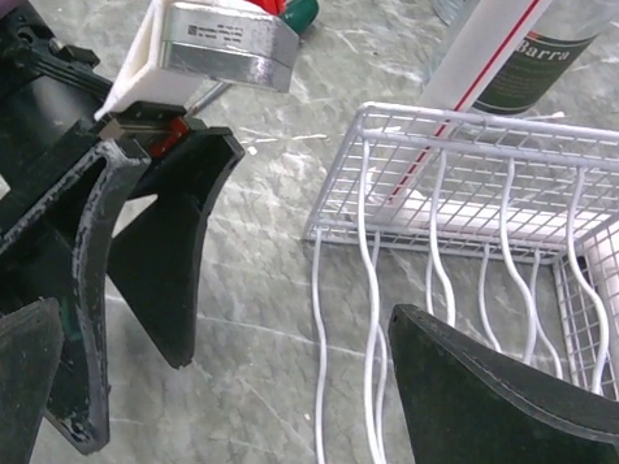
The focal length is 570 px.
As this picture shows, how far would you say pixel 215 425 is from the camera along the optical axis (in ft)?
1.123

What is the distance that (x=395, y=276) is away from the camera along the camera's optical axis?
419mm

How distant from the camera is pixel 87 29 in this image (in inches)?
17.97

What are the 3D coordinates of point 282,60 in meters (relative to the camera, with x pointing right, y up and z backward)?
(-0.010, 0.061, -0.203)

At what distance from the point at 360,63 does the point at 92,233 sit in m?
0.379

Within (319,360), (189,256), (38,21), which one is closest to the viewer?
(38,21)

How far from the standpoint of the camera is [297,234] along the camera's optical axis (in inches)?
16.41

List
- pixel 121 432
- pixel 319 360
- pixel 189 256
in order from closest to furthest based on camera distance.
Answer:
pixel 189 256
pixel 121 432
pixel 319 360

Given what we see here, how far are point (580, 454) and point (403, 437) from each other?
0.319 metres

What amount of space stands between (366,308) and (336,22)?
27.3cm

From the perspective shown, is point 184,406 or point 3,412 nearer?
point 3,412

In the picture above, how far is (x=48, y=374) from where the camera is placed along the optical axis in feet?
0.443

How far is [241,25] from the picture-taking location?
0.620ft

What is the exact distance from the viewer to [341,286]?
40.5 cm

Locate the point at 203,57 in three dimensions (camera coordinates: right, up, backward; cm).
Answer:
(-3.6, 5.9, -19.1)

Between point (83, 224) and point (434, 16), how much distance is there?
0.472 m

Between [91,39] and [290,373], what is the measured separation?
1.032 feet

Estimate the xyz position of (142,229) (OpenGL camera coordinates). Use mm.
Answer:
(-89, 1, -292)

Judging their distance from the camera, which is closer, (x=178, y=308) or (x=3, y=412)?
(x=3, y=412)

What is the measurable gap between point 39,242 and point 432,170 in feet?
0.771

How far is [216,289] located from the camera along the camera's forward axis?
0.383 metres

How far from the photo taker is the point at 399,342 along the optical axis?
14.3cm

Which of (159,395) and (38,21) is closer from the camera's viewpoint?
(38,21)
